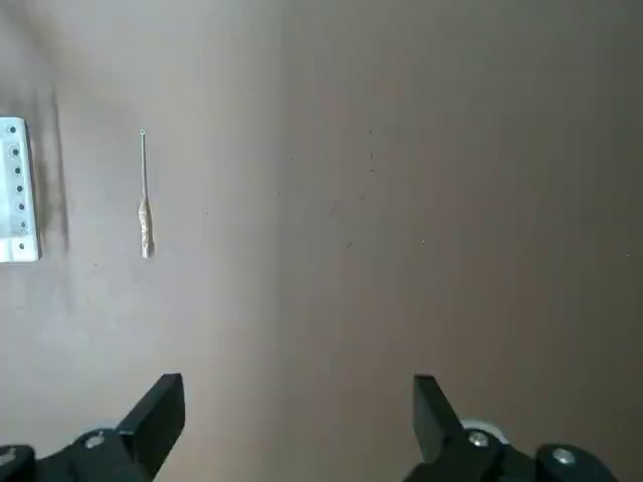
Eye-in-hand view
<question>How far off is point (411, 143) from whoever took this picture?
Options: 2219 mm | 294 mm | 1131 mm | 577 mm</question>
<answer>577 mm</answer>
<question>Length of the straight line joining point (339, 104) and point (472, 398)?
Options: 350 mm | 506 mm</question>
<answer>506 mm</answer>
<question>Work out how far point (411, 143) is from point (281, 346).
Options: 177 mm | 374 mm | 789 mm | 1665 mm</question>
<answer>374 mm</answer>
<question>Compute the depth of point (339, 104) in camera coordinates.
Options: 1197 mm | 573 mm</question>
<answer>573 mm</answer>
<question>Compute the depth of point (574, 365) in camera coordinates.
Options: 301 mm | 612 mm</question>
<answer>612 mm</answer>
